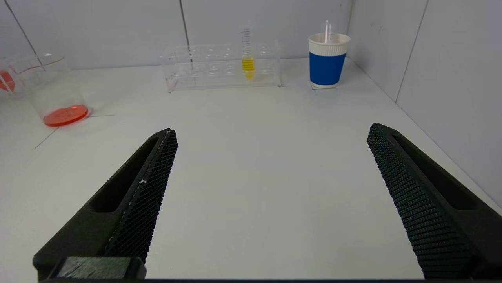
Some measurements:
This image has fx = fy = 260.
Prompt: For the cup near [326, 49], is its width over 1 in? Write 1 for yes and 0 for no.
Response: 1

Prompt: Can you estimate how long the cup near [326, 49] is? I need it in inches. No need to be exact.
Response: Around 4 in

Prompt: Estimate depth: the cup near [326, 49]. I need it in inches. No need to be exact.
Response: Around 18 in

